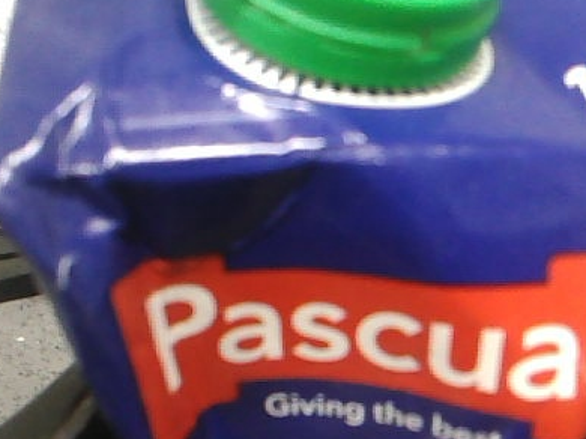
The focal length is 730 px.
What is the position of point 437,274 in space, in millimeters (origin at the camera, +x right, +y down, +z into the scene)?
(12, 5, 62)

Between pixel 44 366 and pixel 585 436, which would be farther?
pixel 44 366

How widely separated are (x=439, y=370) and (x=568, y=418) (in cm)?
1.4

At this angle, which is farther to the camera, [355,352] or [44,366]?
[44,366]

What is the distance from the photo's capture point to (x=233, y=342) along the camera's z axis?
0.07m

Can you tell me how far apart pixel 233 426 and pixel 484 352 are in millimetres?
26

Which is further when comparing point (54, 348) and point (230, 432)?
point (54, 348)

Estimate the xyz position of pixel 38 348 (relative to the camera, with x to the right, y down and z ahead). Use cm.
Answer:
(-12.0, 6.1, 35.4)

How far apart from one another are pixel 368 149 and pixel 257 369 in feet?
0.08

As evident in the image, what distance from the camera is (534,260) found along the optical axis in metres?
0.06

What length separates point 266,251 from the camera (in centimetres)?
6.3

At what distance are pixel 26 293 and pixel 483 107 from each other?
0.36m

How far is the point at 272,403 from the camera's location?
2.84 inches

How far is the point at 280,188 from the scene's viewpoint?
0.06 m

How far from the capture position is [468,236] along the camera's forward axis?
6.0cm

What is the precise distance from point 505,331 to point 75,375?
2.19 inches

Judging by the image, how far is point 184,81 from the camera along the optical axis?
0.202ft

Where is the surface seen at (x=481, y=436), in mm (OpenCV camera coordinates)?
(19, 21, 72)

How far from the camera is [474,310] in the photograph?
0.06 m

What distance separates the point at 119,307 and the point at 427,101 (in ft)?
0.10

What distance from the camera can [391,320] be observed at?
0.07m
